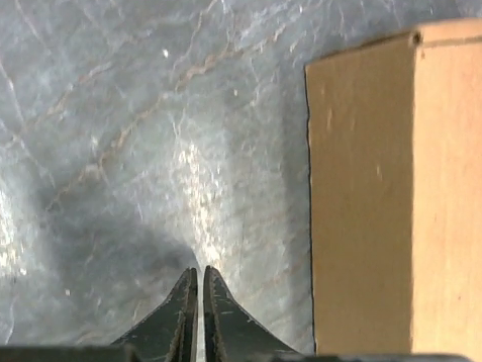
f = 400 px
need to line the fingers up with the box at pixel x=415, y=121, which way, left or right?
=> right
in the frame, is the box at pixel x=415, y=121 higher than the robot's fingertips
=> yes
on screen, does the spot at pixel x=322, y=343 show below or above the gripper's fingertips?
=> below
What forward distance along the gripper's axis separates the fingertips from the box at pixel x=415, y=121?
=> about 0.015 meters
